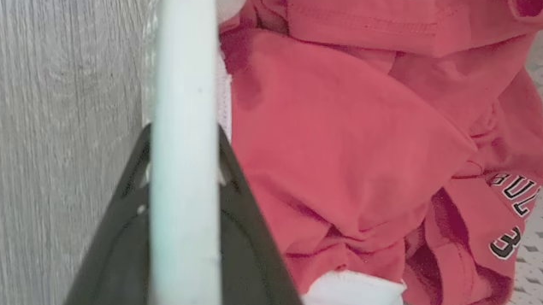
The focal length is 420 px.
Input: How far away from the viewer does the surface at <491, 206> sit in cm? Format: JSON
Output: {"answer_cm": 25.3}
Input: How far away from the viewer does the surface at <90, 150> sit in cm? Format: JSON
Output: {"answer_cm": 24.4}
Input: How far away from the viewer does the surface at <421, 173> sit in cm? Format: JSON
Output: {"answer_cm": 19.8}
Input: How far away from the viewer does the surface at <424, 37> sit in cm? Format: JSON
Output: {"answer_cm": 18.9}
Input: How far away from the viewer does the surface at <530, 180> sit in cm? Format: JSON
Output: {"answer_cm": 27.8}
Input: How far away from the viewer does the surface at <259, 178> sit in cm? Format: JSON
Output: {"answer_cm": 17.7}
